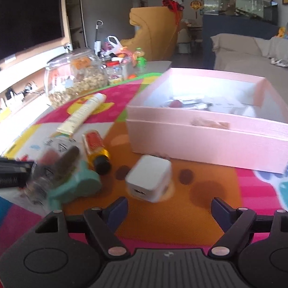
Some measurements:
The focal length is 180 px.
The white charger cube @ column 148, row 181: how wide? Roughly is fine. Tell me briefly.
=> Close to 41 millimetres.
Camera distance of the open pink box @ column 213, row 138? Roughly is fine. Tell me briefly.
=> Close to 183 millimetres.
